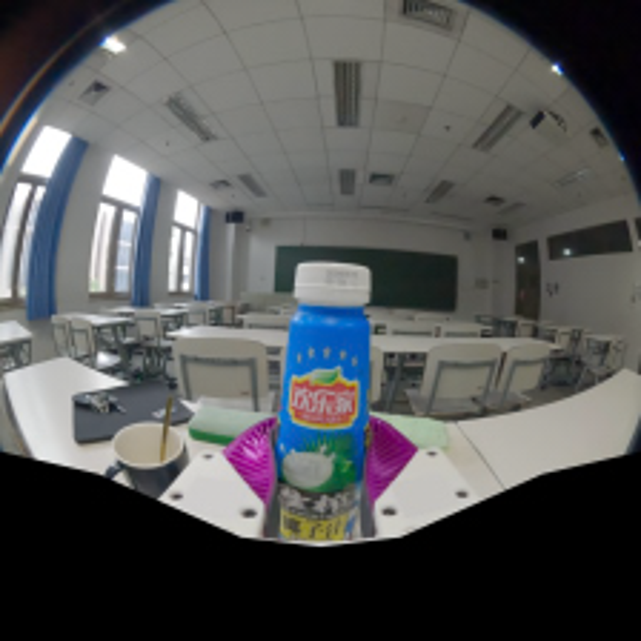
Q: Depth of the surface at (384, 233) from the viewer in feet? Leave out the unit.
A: 18.6
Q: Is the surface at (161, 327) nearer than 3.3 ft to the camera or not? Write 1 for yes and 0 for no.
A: 0
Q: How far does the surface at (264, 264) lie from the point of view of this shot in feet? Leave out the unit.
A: 19.5
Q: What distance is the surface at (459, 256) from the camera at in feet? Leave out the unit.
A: 18.2
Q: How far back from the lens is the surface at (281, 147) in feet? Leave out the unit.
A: 8.6
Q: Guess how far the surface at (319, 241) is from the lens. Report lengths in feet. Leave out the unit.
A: 19.0
